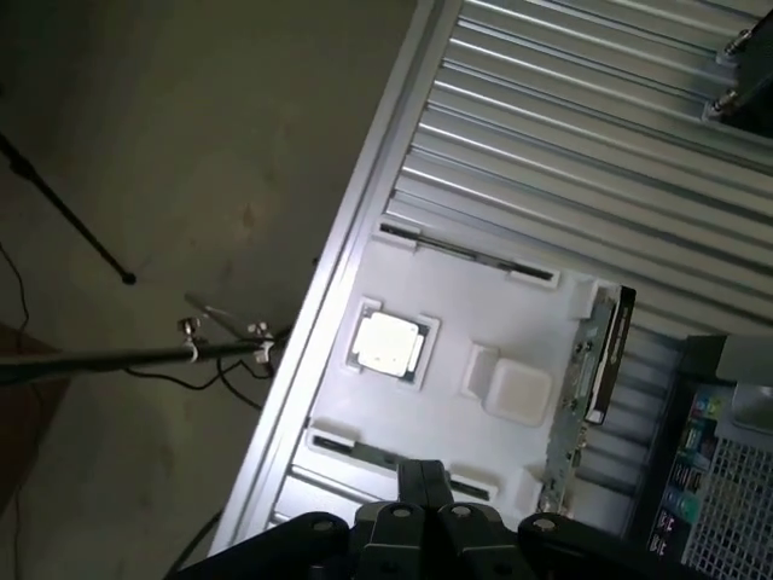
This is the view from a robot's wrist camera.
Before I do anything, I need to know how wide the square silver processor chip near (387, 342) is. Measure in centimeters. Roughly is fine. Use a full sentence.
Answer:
Side to side, the width of the square silver processor chip near (387, 342) is about 5 centimeters.
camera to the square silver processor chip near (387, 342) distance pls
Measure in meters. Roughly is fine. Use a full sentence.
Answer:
From where the picture was taken, the square silver processor chip near (387, 342) is about 0.36 meters away.
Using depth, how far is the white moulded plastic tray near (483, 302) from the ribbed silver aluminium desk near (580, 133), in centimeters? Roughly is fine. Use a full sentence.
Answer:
A string stretched from the white moulded plastic tray near (483, 302) to the ribbed silver aluminium desk near (580, 133) would measure 16 centimeters.
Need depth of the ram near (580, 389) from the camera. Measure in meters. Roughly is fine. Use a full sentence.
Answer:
The z-distance from the camera to the ram near (580, 389) is 0.31 meters.
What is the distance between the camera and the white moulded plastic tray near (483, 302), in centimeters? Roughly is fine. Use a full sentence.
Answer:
From the viewpoint of this photo, the white moulded plastic tray near (483, 302) is 38 centimeters away.
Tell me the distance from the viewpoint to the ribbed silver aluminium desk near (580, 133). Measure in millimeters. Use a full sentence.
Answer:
The distance from the camera to the ribbed silver aluminium desk near (580, 133) is 392 millimeters.
